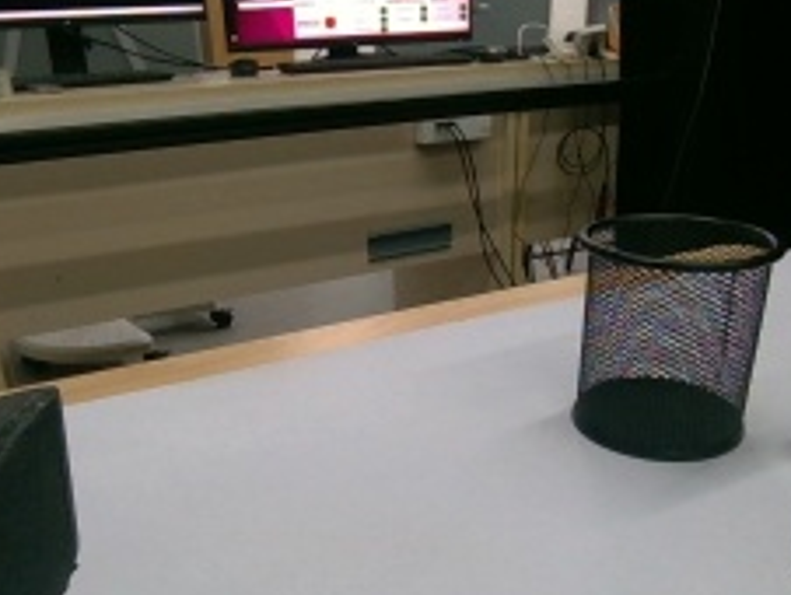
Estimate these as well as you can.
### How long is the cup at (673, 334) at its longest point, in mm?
roughly 125 mm

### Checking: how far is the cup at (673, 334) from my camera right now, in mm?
roughly 334 mm

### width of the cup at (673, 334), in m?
roughly 0.076 m

